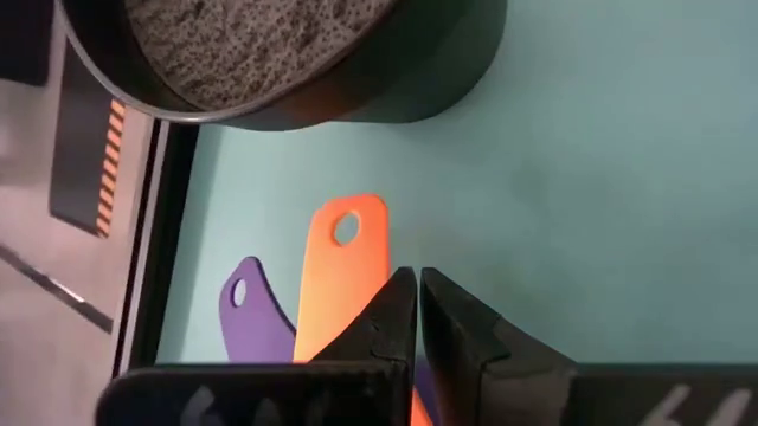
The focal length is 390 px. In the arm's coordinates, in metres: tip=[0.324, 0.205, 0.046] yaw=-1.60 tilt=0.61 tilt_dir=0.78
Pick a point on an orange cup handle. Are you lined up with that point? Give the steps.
Orange cup handle: at (344, 278)
Going straight down, the gripper lands at: (461, 271)
Gap right in the picture ≈ -0.023 m
Gap up in the picture ≈ 0.001 m
Picture right, in the arm's axes = (cos(yaw), sin(yaw)) = (cos(-1.60), sin(-1.60)) = (-0.029, -1.000)
Picture up, in the arm's axes = (-sin(yaw), cos(yaw)) = (1.000, -0.029)
Move = gap right × picture right + gap up × picture up = -0.023 × (-0.029, -1.000) + 0.001 × (1.000, -0.029) = (0.002, 0.023) m
New position = tip + move = (0.324, 0.205) + (0.002, 0.023) = (0.326, 0.228) m
Length of the move = √(0.002² + 0.023²) = 0.023 m
Lined up (within 0.02 m)? 0.023 ≥ 0.02, so no
